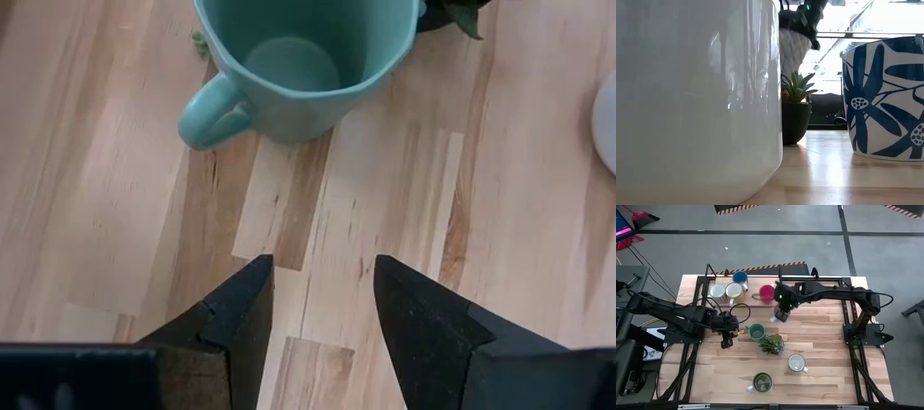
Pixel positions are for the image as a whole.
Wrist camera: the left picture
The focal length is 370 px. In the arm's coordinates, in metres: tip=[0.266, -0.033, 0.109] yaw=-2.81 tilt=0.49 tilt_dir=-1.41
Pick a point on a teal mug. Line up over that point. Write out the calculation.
Teal mug: pixel (292, 62)
Spot straight below the gripper: (295, 265)
Gap right in the picture ~ -0.002 m
Gap up in the picture ~ 0.129 m
Picture right, in the arm's axes = (cos(yaw), sin(yaw)) = (cos(-2.81), sin(-2.81)) = (-0.946, -0.326)
Picture up, in the arm's axes = (-sin(yaw), cos(yaw)) = (0.326, -0.946)
Move = gap right * picture right + gap up * picture up = -0.002 * (-0.946, -0.326) + 0.129 * (0.326, -0.946) = (0.044, -0.121) m
New position = tip + move = (0.266, -0.033) + (0.044, -0.121) = (0.310, -0.154) m
Length of the move = sqrt(0.044**2 + (-0.121)**2) = 0.129 m
Lined up to begin with (within 0.02 m)? 0.129 >= 0.02, so no
